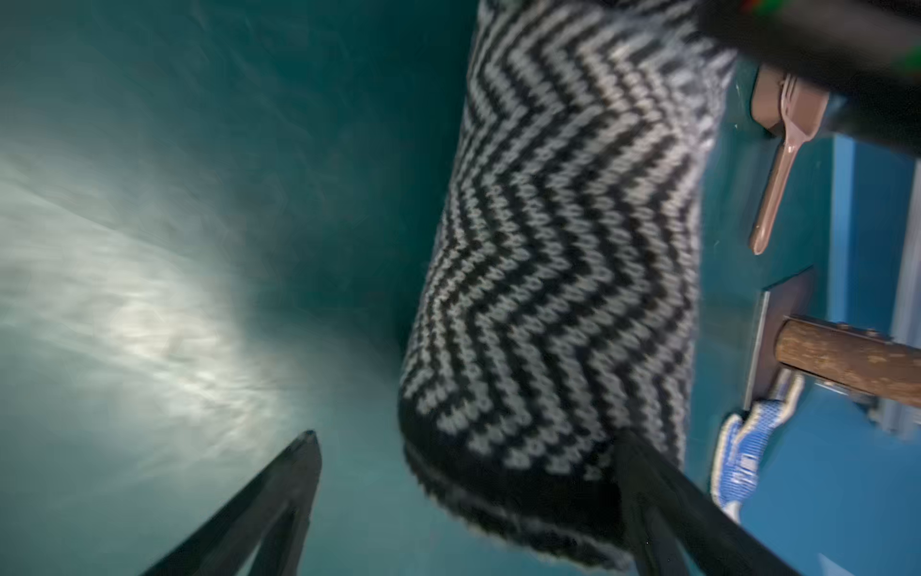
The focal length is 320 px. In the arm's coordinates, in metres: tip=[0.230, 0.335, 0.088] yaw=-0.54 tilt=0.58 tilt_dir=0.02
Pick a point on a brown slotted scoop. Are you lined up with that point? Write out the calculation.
Brown slotted scoop: at (804, 101)
Going straight down, the gripper lands at: (461, 461)
Gap right in the image ≈ 0.356 m
Gap up in the image ≈ 0.160 m
Image right, in the arm's axes = (cos(yaw), sin(yaw)) = (cos(-0.54), sin(-0.54)) = (0.858, -0.514)
Image up, in the arm's axes = (-sin(yaw), cos(yaw)) = (0.514, 0.858)
Move = gap right × image right + gap up × image up = 0.356 × (0.858, -0.514) + 0.160 × (0.514, 0.858) = (0.388, -0.046) m
Target = tip + move = (0.230, 0.335) + (0.388, -0.046) = (0.618, 0.289) m
Length of the move = √(0.388² + (-0.046)²) = 0.391 m
Lined up (within 0.02 m)? 0.391 ≥ 0.02, so no
